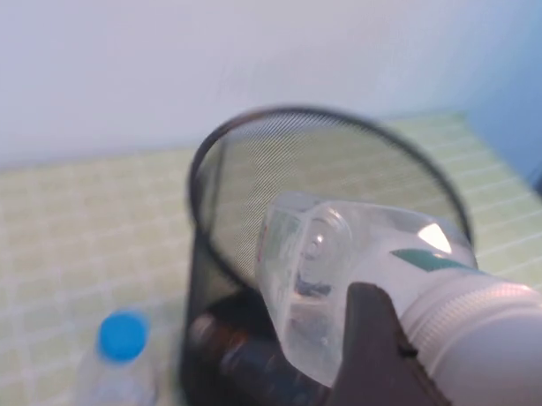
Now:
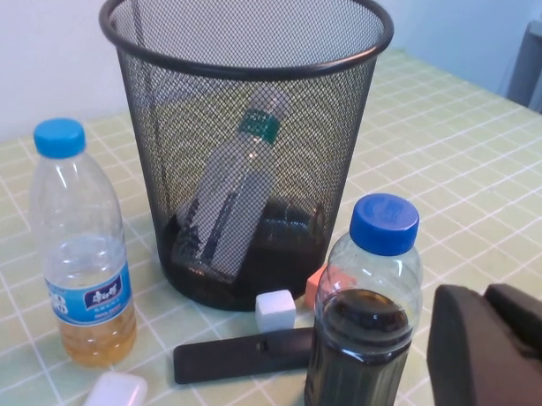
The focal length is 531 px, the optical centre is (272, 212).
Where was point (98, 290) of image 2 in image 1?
out of view
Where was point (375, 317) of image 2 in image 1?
out of view
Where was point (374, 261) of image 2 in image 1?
out of view
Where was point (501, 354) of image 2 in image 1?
on the gripper
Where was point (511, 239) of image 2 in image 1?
hidden
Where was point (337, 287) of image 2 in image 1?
out of view
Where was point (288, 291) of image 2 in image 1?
out of view
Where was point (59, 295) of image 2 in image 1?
out of view
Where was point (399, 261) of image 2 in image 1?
out of view
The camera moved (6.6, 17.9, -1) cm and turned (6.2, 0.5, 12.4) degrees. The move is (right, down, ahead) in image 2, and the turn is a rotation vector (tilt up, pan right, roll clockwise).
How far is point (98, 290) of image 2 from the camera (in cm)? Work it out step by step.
Same point in image 1: out of view, so can't triangulate
Depth by eye ~ 41.3 cm
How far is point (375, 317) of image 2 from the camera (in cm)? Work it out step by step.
Same point in image 1: out of view, so can't triangulate
Depth by eye ~ 34.1 cm
